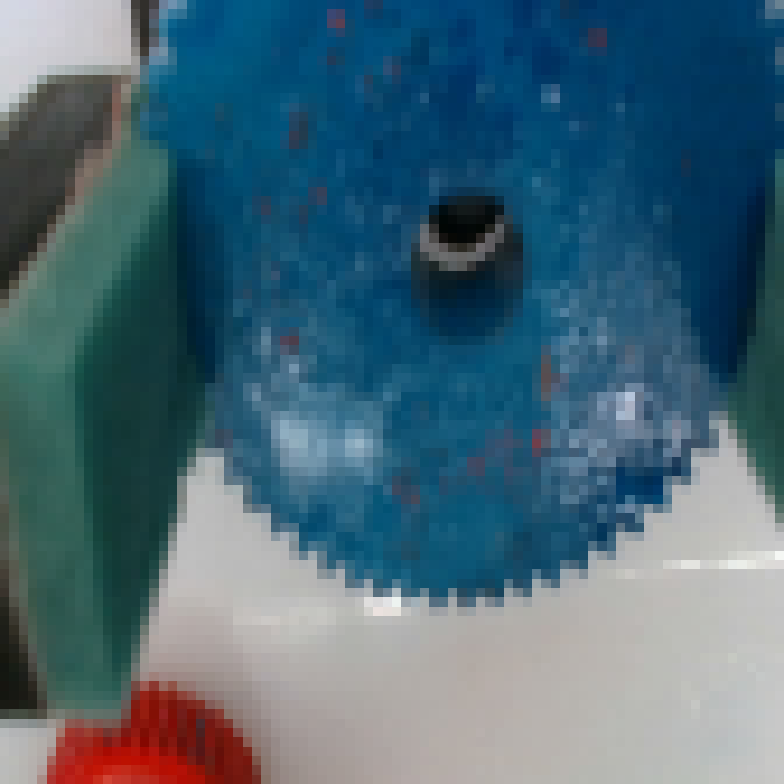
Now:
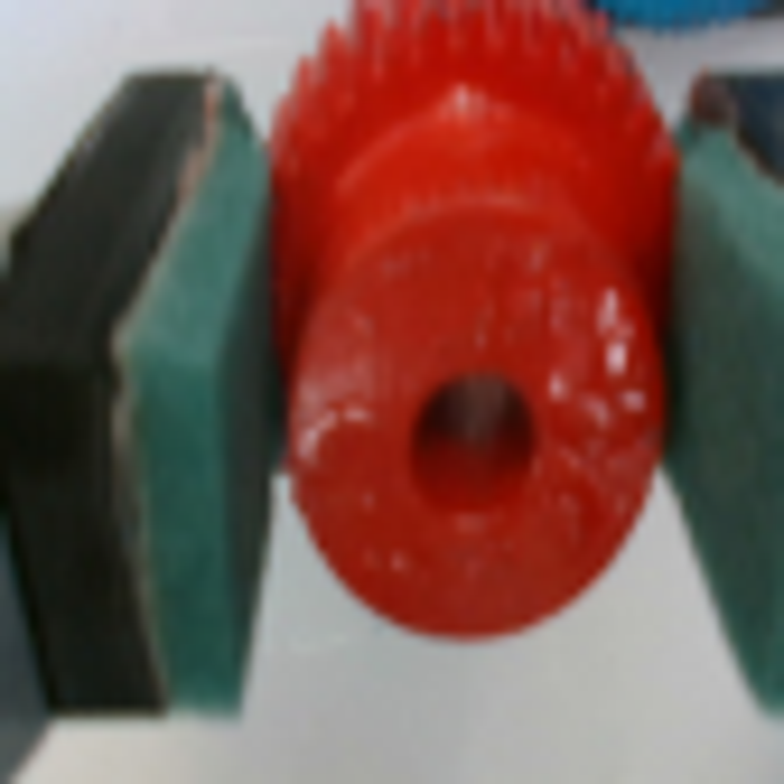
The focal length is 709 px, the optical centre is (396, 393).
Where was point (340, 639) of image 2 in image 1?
[248, 584]
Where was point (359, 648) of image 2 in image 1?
[267, 595]
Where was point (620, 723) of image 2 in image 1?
[546, 703]
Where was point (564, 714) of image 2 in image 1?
[484, 686]
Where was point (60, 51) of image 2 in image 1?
out of view
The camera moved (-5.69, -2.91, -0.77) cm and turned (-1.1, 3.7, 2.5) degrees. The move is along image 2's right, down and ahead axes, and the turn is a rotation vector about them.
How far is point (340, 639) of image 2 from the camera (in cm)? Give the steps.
Match in image 1: (248, 584)
Lens distortion: too large to triangulate
Estimated depth ≈ 31.3 cm
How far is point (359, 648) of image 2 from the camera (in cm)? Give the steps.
Match in image 1: (267, 595)
Lens distortion: too large to triangulate
Estimated depth ≈ 31.4 cm
